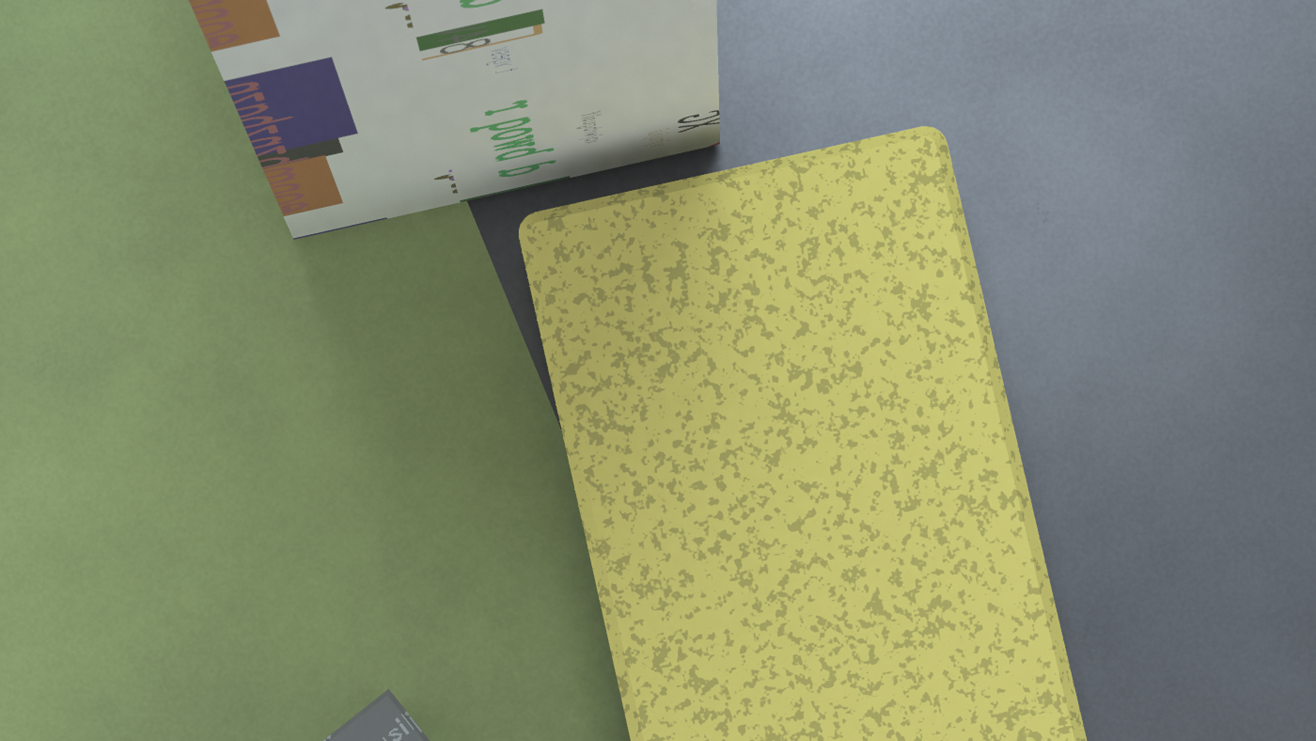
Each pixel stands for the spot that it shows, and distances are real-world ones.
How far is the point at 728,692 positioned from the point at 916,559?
3.6 centimetres

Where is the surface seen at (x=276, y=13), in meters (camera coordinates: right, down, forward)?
(-0.051, -0.048, 0.809)

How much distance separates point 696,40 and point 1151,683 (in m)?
0.14

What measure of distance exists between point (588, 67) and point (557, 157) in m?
0.07

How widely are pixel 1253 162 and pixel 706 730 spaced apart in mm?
132

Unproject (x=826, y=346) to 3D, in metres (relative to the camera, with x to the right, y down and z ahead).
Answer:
(0.027, -0.004, 0.945)

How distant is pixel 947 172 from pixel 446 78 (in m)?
0.11

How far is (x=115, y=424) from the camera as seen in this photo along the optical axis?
38.18 inches

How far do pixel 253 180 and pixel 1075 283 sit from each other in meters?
0.14

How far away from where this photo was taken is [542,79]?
0.89 m

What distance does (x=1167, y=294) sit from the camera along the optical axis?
3.187 feet

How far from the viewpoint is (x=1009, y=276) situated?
972 mm

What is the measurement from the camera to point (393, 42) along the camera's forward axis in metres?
0.84

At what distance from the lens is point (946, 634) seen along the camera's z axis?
93.8cm

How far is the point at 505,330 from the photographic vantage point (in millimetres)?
971

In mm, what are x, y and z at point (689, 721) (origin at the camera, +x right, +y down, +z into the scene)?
(5, 55, 936)

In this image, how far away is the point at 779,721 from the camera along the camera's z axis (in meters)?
0.94

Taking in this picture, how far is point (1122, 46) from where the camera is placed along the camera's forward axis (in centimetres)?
97.8
